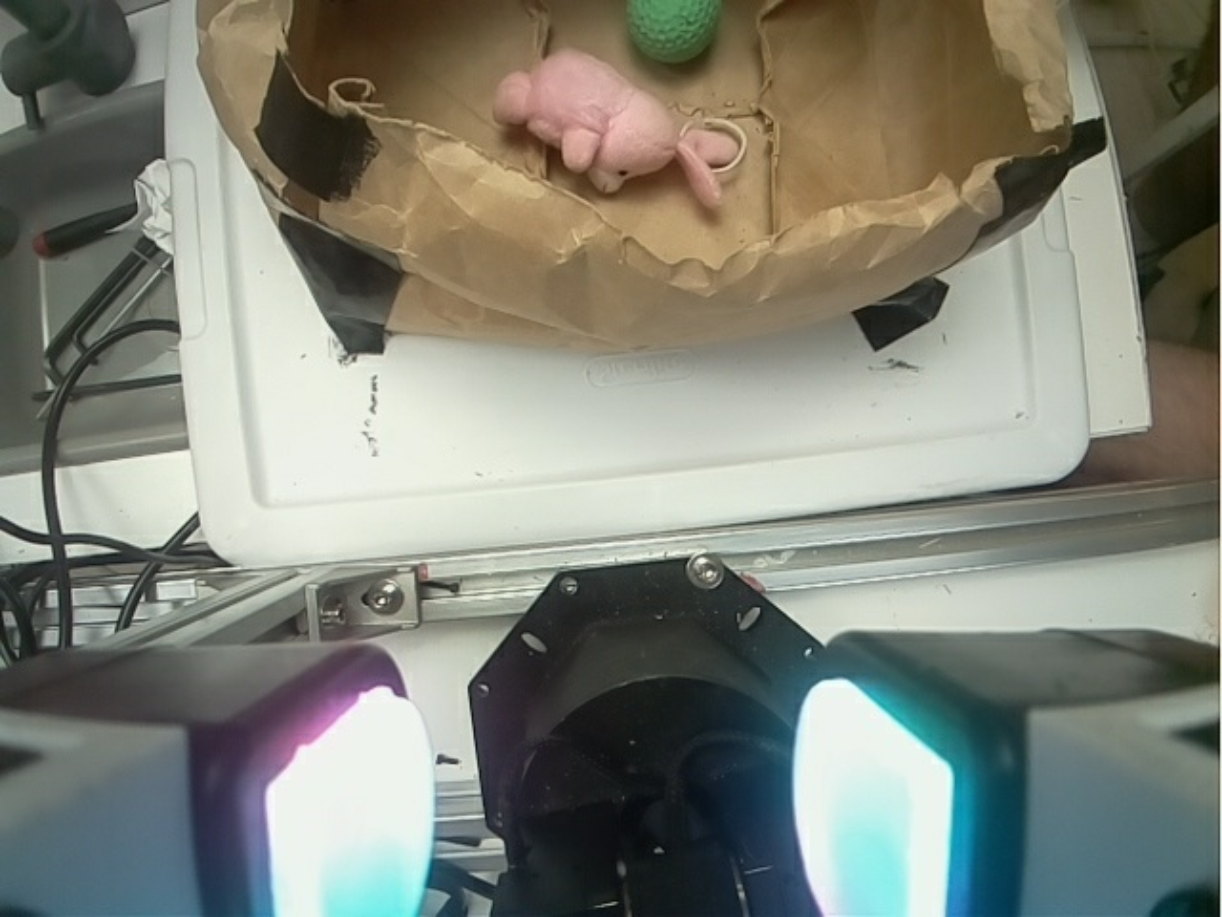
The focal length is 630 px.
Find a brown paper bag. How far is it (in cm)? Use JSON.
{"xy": [905, 123], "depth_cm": 26.7}
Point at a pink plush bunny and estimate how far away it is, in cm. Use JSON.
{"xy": [613, 132], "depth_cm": 25.6}
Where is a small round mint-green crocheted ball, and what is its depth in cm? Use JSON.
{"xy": [673, 29], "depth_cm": 25.3}
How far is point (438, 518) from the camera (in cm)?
29.7
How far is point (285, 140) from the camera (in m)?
0.163
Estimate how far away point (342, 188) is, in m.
0.172
